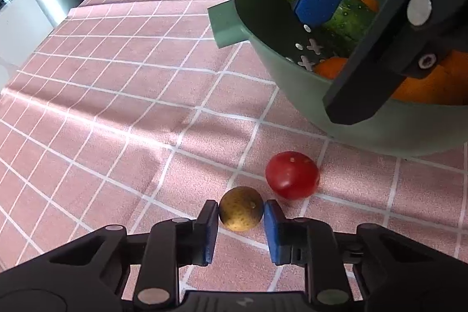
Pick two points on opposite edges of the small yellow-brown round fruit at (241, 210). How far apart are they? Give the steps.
True size ≈ 2.3 cm
Edge pixels: (241, 186), (241, 231)
Apparent size = 231 - 186 = 45 px
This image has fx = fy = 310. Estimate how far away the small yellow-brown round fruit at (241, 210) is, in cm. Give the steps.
Distance = focal length * true size / apparent size = 310 * 2.3 / 45 = 15.8 cm
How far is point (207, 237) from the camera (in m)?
0.108
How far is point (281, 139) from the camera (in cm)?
19.5
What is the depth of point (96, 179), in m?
0.211
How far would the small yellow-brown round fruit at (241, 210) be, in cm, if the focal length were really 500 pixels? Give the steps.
Distance = focal length * true size / apparent size = 500 * 2.3 / 45 = 25.6 cm
